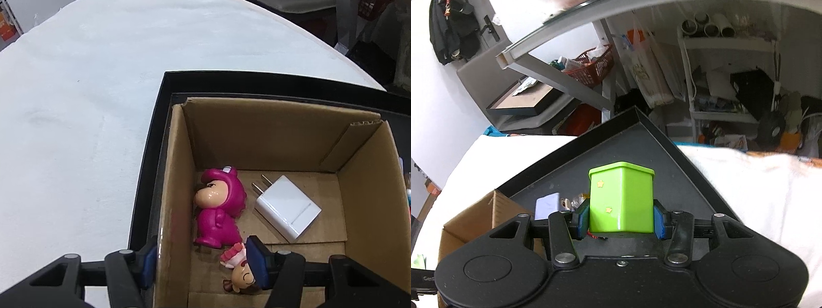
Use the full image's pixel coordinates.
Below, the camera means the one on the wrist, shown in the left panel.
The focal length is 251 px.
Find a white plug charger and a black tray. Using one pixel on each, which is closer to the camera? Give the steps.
White plug charger: pixel (287, 208), depth ≈ 18.7 cm
Black tray: pixel (276, 79), depth ≈ 24.3 cm
Compare the depths: 18.7 < 24.3
Closer: white plug charger
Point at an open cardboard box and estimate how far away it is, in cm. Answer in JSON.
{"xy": [276, 132], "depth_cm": 16.6}
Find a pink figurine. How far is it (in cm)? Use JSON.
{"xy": [218, 206], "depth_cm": 18.1}
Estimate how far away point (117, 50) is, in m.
0.318
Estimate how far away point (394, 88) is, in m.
0.508
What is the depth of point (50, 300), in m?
0.057
